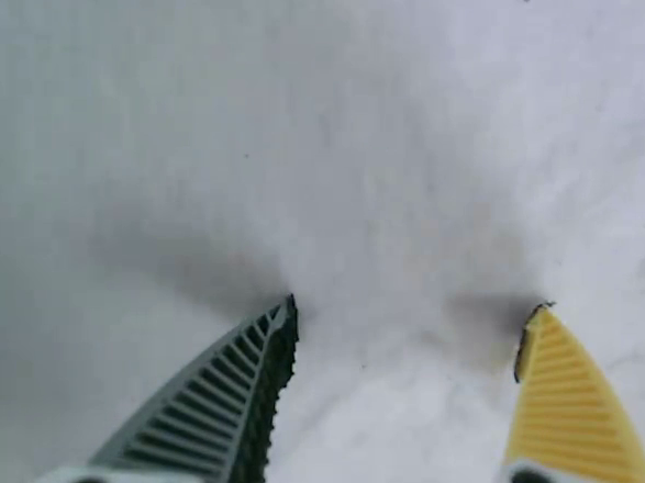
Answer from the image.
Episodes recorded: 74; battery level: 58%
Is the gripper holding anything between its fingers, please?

No, there is nothing between the fingers.

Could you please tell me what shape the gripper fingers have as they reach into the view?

Tapered, like pointed wedges

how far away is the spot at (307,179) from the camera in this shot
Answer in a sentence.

That's 11.8 cm.

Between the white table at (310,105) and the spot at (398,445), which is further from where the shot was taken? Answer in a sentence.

I'd go with the spot at (398,445).

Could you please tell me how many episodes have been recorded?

74 episodes

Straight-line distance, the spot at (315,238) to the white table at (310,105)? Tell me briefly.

Roughly 3.2 cm.

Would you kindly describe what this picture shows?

Two ribbed gripper fingers, one dark grey and one yellow, point in from the bottom edge over a pale, mostly bare surface with soft shadows.

